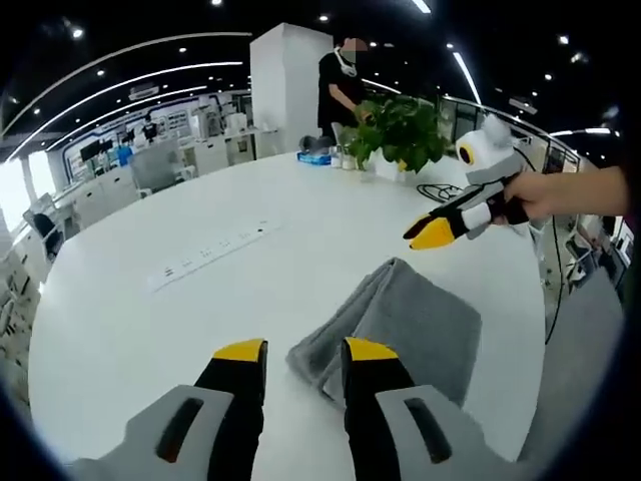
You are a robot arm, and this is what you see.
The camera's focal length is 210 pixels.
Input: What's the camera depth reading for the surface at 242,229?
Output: 42 centimeters
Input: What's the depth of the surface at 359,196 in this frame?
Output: 57 centimeters
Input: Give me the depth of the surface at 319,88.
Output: 134 centimeters
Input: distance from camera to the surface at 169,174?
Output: 173 centimeters
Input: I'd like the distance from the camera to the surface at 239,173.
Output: 77 centimeters
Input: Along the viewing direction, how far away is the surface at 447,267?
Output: 33 centimeters
